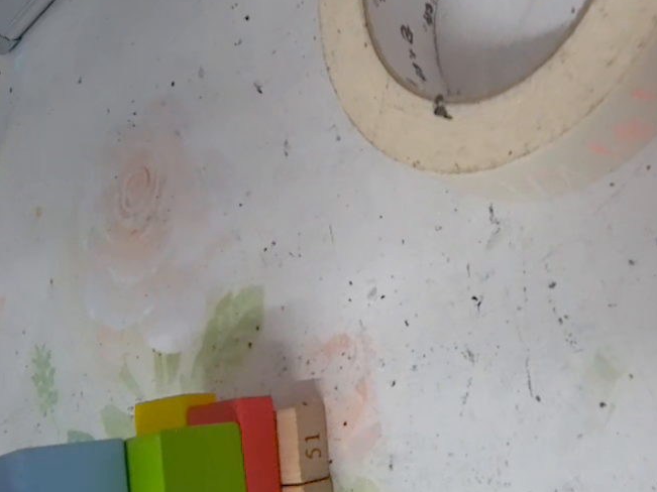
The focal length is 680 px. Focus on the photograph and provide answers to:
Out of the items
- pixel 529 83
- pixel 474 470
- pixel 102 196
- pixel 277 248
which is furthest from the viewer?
pixel 102 196

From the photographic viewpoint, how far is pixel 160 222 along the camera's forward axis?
1.097 ft

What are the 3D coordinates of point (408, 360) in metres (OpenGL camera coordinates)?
(0.028, -0.037, -0.229)

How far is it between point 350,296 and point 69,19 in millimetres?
247

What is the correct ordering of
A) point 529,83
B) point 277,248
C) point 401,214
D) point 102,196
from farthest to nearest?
1. point 102,196
2. point 277,248
3. point 401,214
4. point 529,83

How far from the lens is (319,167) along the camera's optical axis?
268mm

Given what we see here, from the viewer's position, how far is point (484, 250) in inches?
8.38

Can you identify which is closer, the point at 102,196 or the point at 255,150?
the point at 255,150

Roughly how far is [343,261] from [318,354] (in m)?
0.034

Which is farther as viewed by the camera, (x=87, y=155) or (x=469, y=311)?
(x=87, y=155)

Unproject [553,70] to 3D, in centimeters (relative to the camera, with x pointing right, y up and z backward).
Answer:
(5.6, 4.1, -16.3)

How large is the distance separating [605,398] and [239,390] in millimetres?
155

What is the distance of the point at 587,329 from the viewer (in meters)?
0.185

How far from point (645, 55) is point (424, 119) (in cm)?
6.2

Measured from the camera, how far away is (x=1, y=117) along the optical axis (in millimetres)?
451

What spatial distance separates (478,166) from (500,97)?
0.017m

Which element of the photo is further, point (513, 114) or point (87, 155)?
point (87, 155)

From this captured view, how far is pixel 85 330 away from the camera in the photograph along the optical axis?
36.8cm

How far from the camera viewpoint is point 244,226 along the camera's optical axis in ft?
0.966

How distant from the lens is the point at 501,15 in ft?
0.717

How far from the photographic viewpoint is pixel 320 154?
269 millimetres

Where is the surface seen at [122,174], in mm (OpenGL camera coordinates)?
(-92, 30, -359)

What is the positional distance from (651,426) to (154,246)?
0.777 ft
